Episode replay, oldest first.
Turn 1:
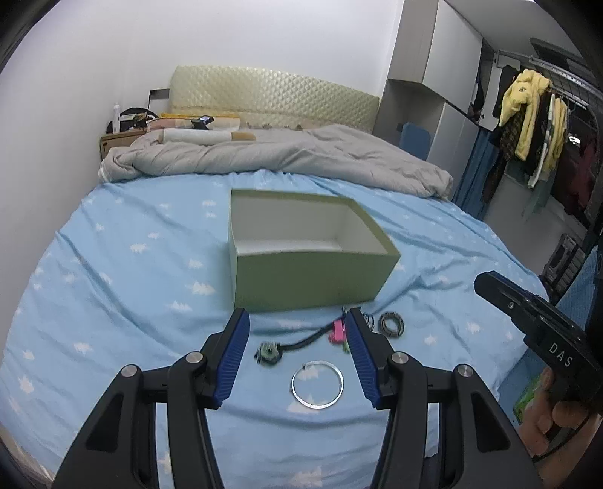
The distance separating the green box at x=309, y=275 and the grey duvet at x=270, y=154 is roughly 60.8 centimetres.
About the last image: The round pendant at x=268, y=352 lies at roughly 27.1 centimetres from the camera.
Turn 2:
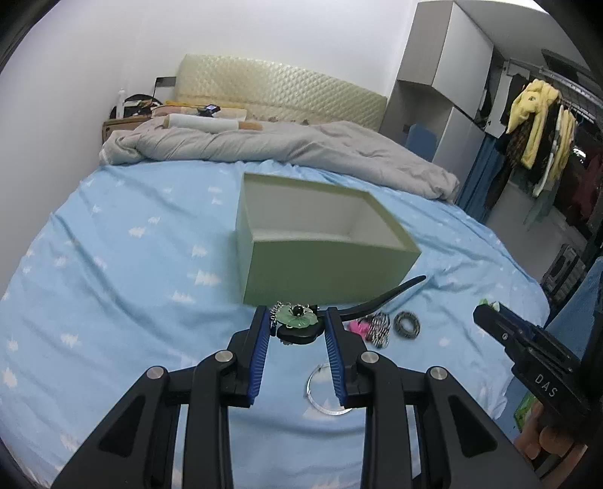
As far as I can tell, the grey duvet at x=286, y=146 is 74.6 centimetres from the camera.
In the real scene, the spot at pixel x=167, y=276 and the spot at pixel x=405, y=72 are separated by 233.2 centimetres, point to point.
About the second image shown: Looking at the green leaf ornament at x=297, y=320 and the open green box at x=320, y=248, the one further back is the open green box.
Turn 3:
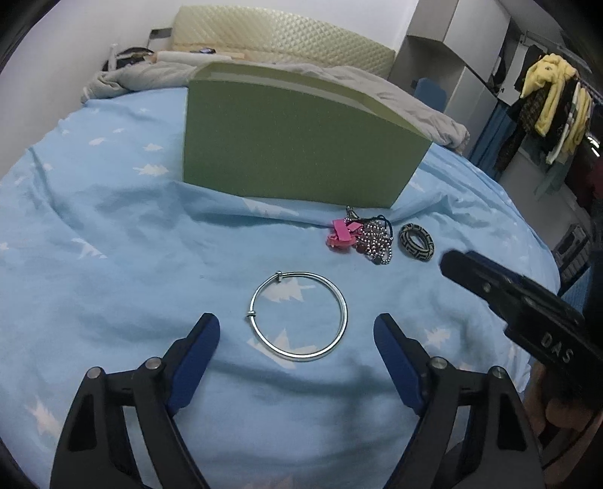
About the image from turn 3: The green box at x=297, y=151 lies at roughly 19.1 centimetres from the camera.
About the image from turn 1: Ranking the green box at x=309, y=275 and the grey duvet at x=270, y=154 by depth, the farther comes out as the grey duvet.
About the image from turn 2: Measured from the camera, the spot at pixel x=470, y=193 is 202.2 centimetres away.
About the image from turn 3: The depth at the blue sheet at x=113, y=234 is 13.8 centimetres.
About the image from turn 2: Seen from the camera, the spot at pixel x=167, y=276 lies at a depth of 29.1 centimetres.
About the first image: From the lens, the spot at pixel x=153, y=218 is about 45.2 centimetres away.
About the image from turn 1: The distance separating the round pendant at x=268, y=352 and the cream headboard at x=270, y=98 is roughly 184.7 centimetres.
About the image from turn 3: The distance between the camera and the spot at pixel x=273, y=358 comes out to 12.5 centimetres.
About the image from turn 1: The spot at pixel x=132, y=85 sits 111.6 centimetres from the camera.
